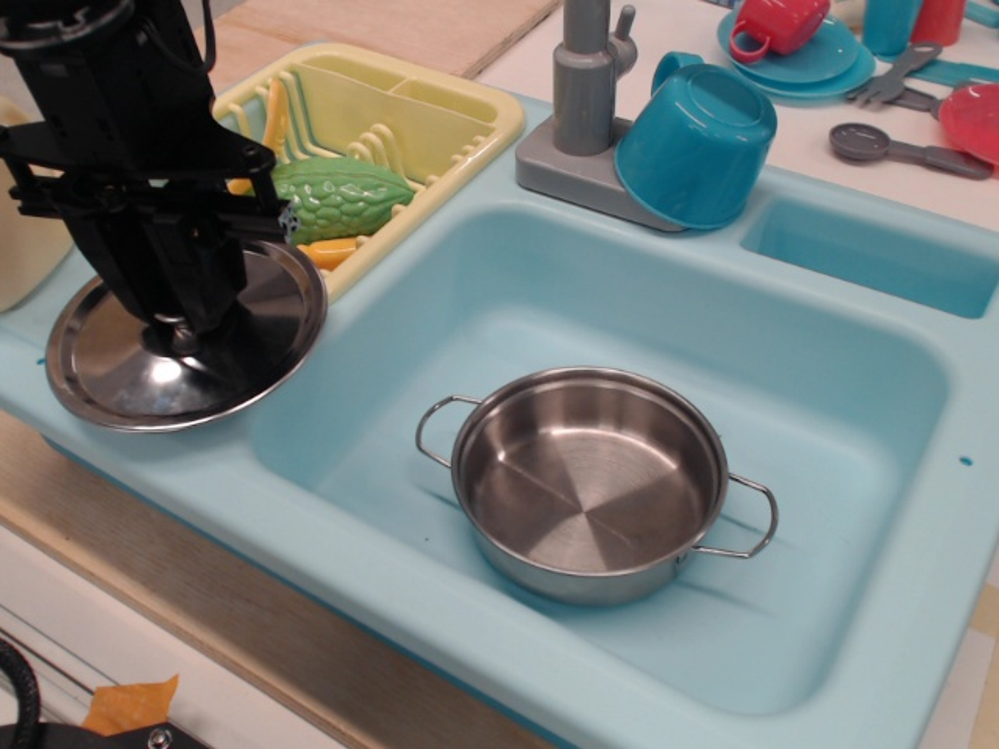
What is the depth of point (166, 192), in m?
0.304
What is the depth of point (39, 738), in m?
0.263
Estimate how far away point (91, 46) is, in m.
0.251
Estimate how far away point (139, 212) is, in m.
0.305
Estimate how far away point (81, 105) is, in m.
0.269
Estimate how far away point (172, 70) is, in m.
0.287
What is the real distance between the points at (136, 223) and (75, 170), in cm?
2.6
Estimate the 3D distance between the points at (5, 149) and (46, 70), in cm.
4.9
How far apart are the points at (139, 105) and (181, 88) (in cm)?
2.1
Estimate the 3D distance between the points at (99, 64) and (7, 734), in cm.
18.7
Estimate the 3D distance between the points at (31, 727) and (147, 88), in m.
0.185
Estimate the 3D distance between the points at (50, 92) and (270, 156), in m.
0.063
